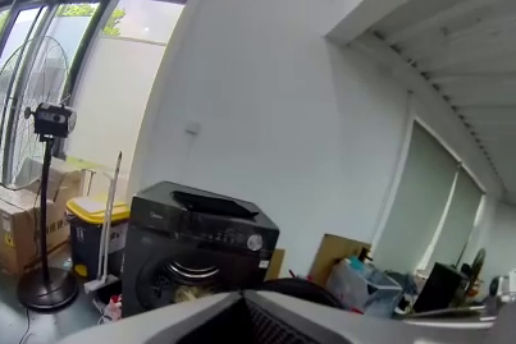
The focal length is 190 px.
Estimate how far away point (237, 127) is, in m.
1.356
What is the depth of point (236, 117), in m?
1.339
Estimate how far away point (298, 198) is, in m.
1.536
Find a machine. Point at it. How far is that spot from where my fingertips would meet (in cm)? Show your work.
Where the fingertips would meet: pixel (248, 289), depth ~ 11.0 cm
Machine: pixel (193, 243), depth ~ 70.1 cm
Ahead = object depth - fingertip depth = 70.1 - 11.0 = 59.1 cm
Right of the fingertips ~ -16.3 cm
Down from the fingertips ~ 10.6 cm
Straight-line distance = sqrt(ahead**2 + right**2 + down**2) = sqrt(59.1**2 + (-16.3)**2 + 10.6**2) = 62.2 cm
